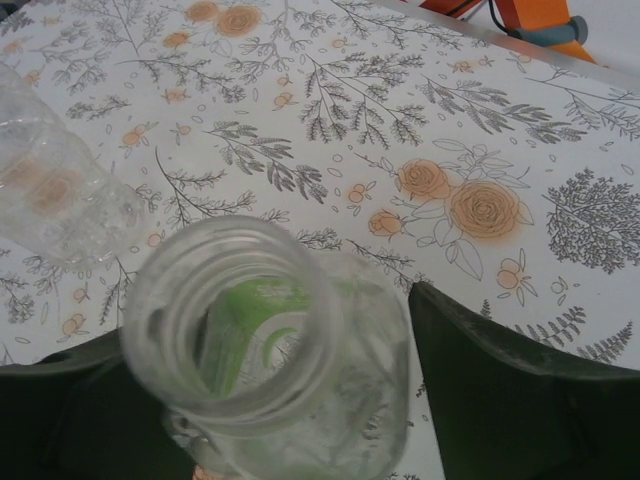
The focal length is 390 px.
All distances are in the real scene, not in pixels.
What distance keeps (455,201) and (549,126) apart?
0.273 ft

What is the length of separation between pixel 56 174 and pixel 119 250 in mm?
67

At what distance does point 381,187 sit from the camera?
0.24m

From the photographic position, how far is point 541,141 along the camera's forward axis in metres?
0.24

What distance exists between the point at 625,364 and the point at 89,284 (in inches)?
11.68

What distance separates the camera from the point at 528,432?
0.07 meters

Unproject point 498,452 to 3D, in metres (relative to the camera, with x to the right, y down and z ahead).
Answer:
(0.035, 0.043, 0.078)

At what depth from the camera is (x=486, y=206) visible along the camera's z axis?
0.23 meters

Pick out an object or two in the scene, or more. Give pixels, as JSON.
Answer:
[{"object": "uncapped short bottle", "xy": [261, 340]}]

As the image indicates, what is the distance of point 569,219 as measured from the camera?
0.720ft

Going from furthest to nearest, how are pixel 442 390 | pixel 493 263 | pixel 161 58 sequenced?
pixel 161 58
pixel 493 263
pixel 442 390

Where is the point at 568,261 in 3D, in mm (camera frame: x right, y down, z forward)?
(132, 12, 209)

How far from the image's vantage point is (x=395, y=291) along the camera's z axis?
0.706 ft

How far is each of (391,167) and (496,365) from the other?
0.614 feet

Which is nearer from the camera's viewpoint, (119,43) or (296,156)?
(296,156)

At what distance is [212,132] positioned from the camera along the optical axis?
28.5 centimetres

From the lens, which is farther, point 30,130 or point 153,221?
point 153,221

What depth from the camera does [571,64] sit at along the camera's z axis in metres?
0.28
